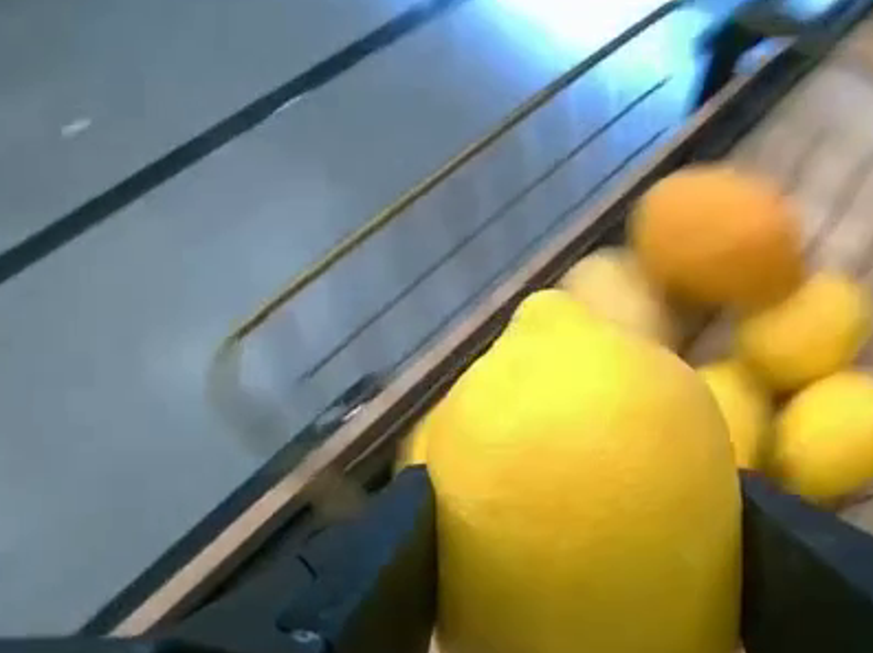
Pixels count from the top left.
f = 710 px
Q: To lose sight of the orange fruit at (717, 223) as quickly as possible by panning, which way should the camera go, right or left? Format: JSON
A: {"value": "left"}
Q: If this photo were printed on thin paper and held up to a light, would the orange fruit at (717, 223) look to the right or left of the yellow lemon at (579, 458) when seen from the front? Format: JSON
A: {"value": "right"}
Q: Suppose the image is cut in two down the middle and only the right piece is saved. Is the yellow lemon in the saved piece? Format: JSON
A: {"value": "yes"}
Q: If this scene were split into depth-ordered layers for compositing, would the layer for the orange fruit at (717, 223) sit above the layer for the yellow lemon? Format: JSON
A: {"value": "no"}
